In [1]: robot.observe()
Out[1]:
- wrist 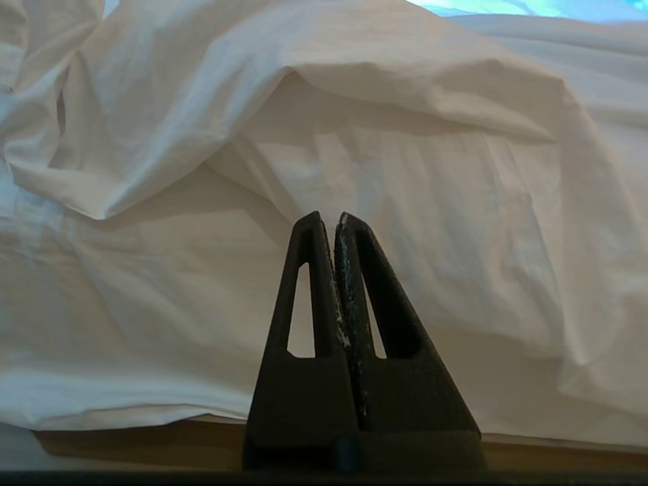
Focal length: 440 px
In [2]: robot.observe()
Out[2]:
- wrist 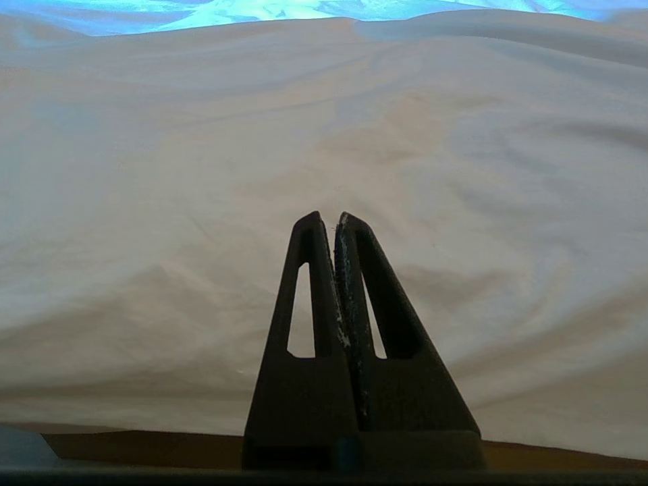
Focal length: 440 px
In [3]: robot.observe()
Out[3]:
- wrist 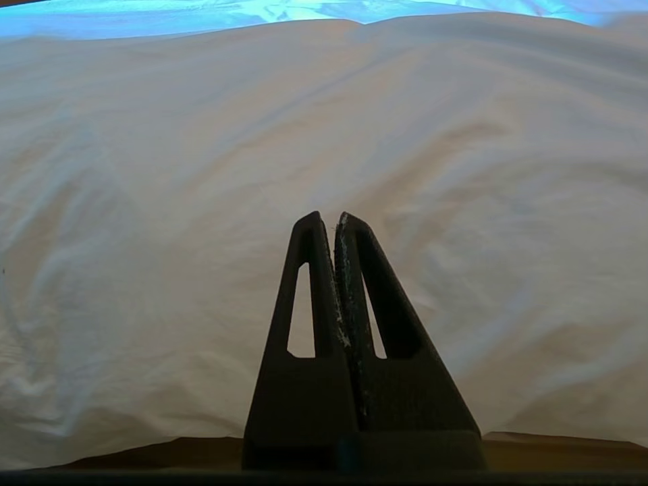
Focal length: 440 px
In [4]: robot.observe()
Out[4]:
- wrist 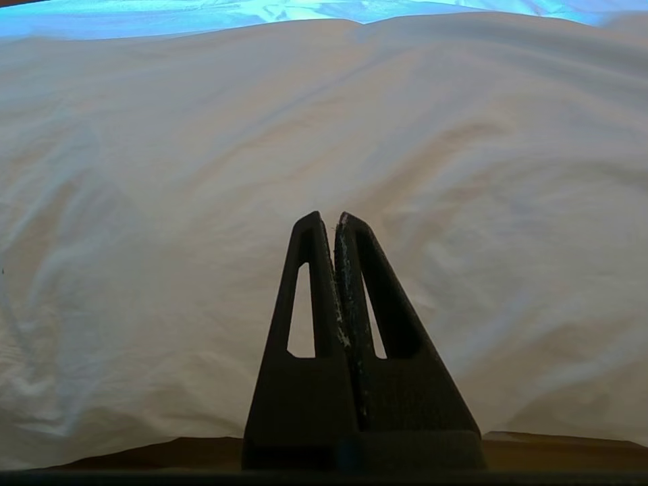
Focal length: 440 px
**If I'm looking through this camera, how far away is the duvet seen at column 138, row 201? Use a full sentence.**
Measured from the camera, the duvet seen at column 138, row 201 is 0.32 m away.

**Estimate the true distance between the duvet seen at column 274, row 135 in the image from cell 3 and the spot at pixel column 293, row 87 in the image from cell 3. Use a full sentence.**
Measured in 3D, the distance from the duvet seen at column 274, row 135 in the image from cell 3 to the spot at pixel column 293, row 87 in the image from cell 3 is 0.07 m.

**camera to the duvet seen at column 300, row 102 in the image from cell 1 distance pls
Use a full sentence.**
The distance from the camera to the duvet seen at column 300, row 102 in the image from cell 1 comes out to 0.28 m.

